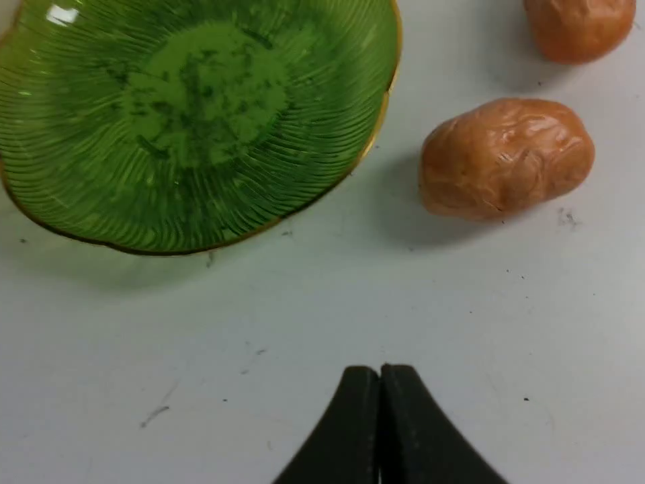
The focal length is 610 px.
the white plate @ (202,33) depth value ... White plate not visible.
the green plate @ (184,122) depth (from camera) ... 400 mm.
